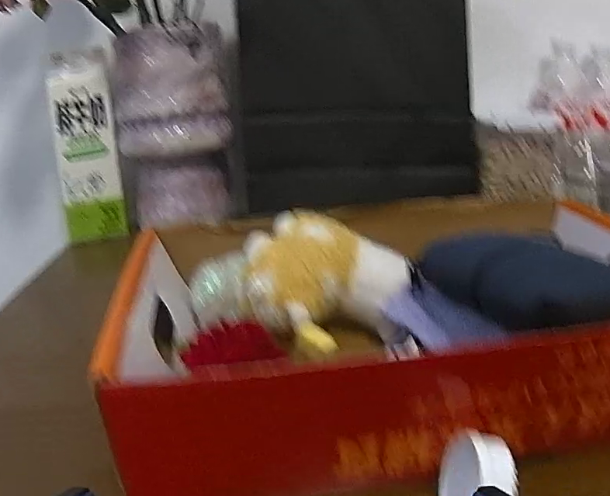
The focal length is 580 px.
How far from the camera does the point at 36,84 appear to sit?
719 millimetres

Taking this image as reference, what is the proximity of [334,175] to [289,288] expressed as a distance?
1.127 feet

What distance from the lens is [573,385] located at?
0.738 feet

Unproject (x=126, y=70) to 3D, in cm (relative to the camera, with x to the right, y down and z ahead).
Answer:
(-19.5, -20.5, 61.0)

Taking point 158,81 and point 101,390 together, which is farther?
point 158,81

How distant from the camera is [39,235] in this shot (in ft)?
2.55

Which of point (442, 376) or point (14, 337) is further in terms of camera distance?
point (14, 337)

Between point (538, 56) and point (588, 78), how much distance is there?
2.91 inches

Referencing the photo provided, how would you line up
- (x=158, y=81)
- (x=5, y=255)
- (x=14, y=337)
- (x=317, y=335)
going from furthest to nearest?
(x=5, y=255)
(x=158, y=81)
(x=14, y=337)
(x=317, y=335)

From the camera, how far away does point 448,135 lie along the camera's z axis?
634 millimetres

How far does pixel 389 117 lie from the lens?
63.1 cm

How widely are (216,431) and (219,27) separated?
21.21 inches

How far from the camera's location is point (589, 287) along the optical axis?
0.23 meters

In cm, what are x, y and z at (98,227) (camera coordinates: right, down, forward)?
(-24.9, -3.1, 67.4)

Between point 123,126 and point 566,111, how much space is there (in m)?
0.54

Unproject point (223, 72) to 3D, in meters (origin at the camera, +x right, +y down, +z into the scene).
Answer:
(-0.091, -0.204, 0.643)

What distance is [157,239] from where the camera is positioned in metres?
0.40

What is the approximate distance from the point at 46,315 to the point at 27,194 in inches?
14.58

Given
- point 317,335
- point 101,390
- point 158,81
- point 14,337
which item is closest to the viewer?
point 101,390

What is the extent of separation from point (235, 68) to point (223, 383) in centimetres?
53.5

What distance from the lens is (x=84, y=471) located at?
0.848 ft

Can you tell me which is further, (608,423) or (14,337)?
(14,337)

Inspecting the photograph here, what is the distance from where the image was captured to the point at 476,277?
0.29m
